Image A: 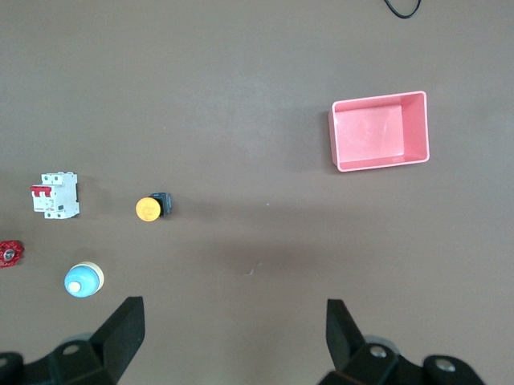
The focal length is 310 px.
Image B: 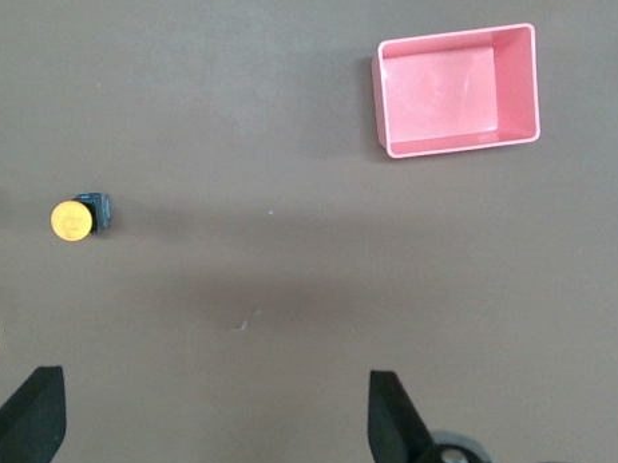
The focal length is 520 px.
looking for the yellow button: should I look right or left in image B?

left

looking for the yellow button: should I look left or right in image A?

left

